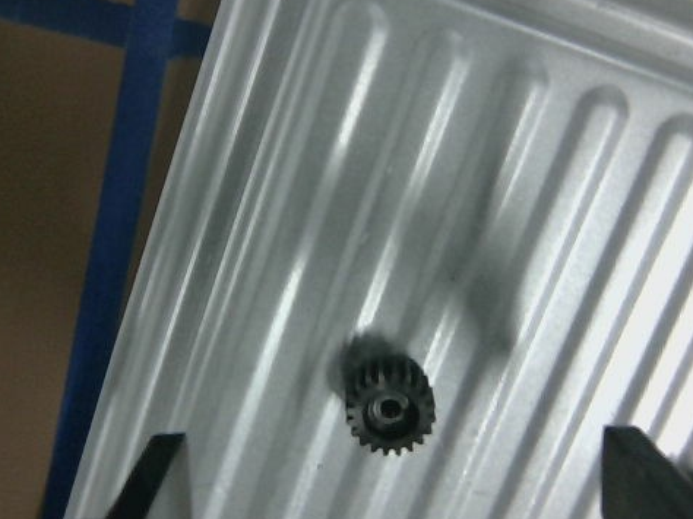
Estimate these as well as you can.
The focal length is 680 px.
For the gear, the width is 2.1 cm.
